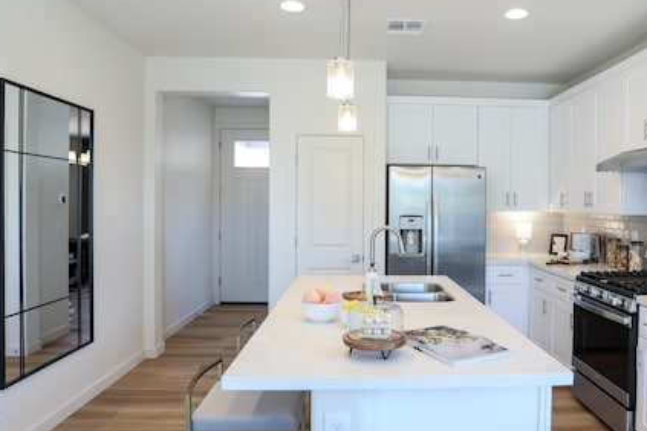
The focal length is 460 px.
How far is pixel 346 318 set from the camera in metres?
2.04

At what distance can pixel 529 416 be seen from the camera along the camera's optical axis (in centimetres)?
148

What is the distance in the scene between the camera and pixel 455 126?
169 inches

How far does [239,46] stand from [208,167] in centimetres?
258

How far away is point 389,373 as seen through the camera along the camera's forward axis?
140cm

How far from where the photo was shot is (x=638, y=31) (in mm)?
3103

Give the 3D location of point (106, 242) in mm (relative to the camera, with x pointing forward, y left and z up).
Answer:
(3643, 1608, -200)

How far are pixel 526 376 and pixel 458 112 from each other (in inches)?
132

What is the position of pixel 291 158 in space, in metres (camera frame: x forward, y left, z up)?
(4.14, 0.27, 0.51)

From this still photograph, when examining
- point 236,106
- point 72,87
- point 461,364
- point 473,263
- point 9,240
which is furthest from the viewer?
point 236,106

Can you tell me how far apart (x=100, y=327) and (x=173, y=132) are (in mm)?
2175

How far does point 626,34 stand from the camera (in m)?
3.17

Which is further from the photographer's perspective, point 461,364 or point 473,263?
point 473,263

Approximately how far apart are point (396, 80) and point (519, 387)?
12.3 feet

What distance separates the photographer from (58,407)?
10.2 feet

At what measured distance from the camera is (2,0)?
2.60 m

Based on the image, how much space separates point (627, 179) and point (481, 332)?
7.12ft

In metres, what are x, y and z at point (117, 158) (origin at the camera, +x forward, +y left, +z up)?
(3.78, 1.59, 0.45)

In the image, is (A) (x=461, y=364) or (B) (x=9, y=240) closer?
(A) (x=461, y=364)

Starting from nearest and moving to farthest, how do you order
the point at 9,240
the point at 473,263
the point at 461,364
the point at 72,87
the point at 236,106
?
1. the point at 461,364
2. the point at 9,240
3. the point at 72,87
4. the point at 473,263
5. the point at 236,106

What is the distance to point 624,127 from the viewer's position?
3038 mm

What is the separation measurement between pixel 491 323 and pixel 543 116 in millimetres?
3075

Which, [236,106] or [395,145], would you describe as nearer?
[395,145]
